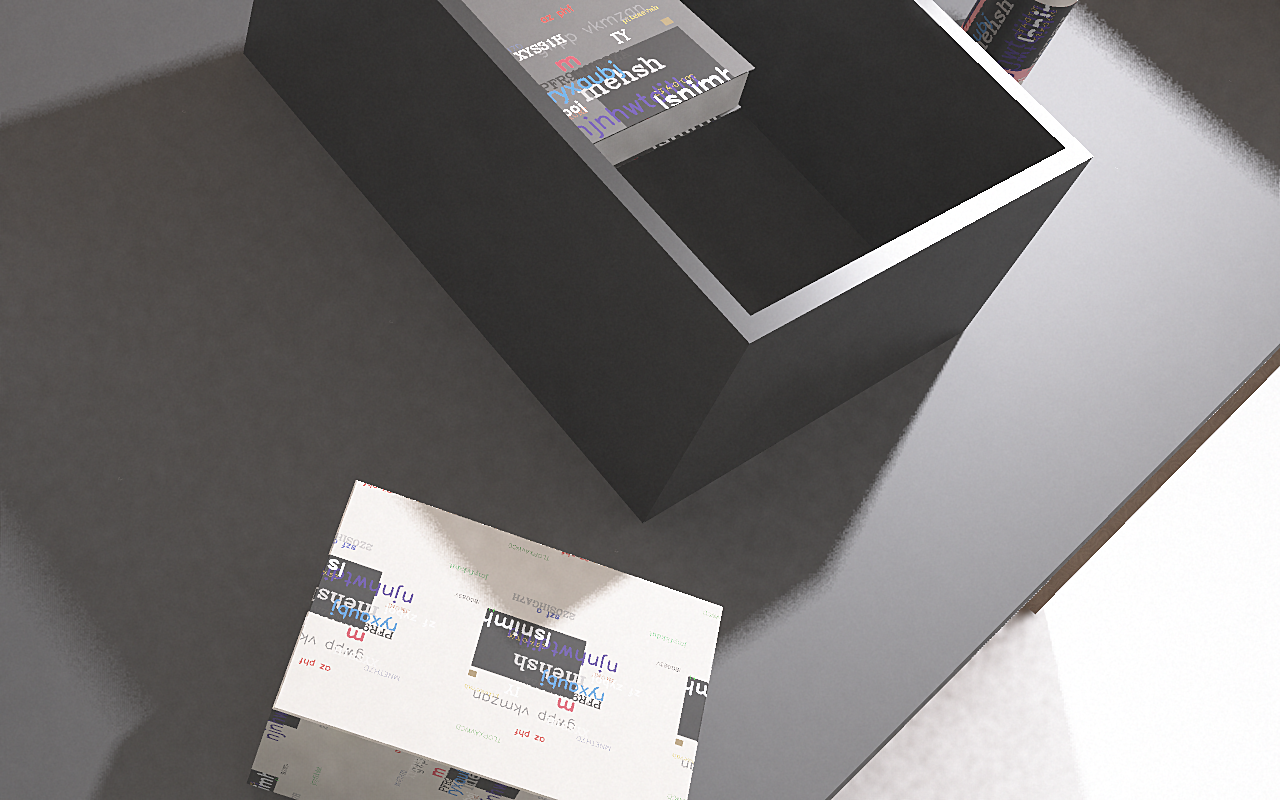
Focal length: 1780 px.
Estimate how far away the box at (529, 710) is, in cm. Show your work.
Actual span ≈ 19.2 cm
Endpoints: (300, 631), (692, 766)
Apparent span = √((692 - 300)² + (766 - 631)²) = 415 px
Distance = focal length · actual span / apparent span = 1780 · 19.2 / 415 = 82.4 cm
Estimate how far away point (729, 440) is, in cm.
99.6
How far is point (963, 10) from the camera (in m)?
1.363
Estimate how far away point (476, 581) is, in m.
0.855
